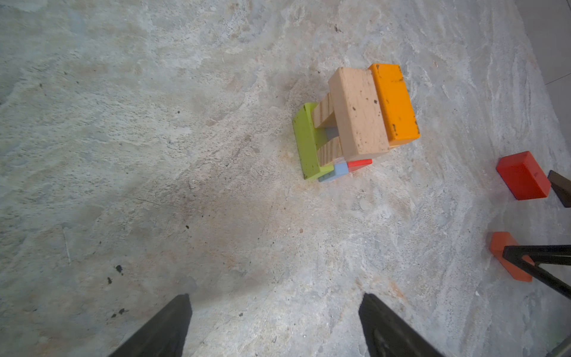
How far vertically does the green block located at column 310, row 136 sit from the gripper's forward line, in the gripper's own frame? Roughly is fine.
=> Aligning the fingers with the green block located at column 310, row 136, as seen in the wrist camera, takes a vertical move of 47 mm up.
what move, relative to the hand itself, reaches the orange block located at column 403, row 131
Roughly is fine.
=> Along the gripper's own axes, the orange block located at column 403, row 131 is offset from the fingertips by 96 mm right, 58 mm up and 86 mm forward.
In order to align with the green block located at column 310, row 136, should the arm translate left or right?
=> Relative to the end effector, the green block located at column 310, row 136 falls on the right.
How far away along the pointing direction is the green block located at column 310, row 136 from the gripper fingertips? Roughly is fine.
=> For the fingertips to be even with the green block located at column 310, row 136, the arm must advance 117 mm.
